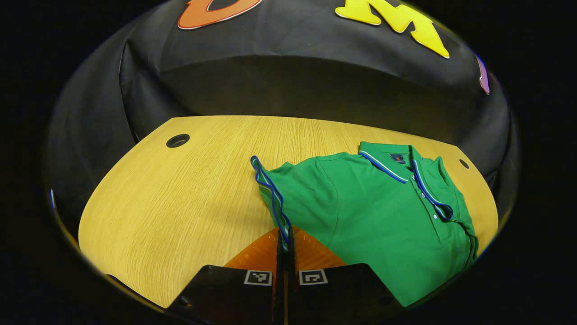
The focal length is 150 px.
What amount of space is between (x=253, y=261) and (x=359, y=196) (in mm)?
170

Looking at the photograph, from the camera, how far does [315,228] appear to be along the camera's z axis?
15.3 centimetres

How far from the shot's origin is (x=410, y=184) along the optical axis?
0.20 meters

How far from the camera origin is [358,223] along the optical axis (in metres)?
0.15

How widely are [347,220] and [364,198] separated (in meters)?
0.05

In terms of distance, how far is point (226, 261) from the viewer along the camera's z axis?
0.12 m

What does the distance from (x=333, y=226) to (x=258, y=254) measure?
103 mm

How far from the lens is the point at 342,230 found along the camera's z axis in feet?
0.49

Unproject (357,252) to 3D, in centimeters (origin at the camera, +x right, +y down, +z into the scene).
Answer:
(8.4, 12.0, 12.6)

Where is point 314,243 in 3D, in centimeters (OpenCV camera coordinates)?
(2.4, 7.7, 10.5)

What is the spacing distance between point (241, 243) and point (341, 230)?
0.12 m

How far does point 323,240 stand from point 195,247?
159 mm

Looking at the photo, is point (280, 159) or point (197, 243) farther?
point (280, 159)

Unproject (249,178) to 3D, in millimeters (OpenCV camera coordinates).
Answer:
(-58, 25, 216)

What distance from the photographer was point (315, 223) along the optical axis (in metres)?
0.16

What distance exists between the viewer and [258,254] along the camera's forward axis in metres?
0.09

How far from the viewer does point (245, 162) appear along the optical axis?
23.9cm

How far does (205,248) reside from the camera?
127 millimetres

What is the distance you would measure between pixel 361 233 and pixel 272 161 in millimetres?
186
